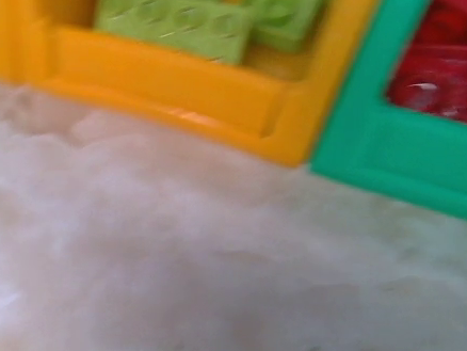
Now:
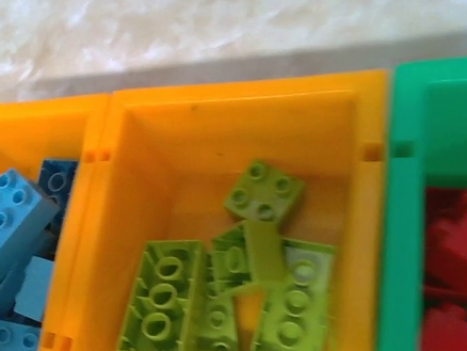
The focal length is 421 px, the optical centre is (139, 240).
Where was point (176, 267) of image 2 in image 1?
out of view
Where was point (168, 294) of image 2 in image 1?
out of view
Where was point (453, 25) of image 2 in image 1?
out of view
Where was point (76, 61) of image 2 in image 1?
out of view
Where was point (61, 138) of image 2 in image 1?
out of view
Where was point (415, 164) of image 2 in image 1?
out of view
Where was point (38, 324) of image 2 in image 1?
out of view
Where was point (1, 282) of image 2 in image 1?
out of view
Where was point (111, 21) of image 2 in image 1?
out of view
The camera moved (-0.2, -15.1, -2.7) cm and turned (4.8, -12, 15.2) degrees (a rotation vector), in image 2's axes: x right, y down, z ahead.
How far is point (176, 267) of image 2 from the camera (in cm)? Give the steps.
Same point in image 1: out of view, so can't triangulate
Estimated depth ≈ 21.7 cm
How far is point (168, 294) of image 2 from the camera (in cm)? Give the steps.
Same point in image 1: out of view, so can't triangulate
Estimated depth ≈ 21.0 cm
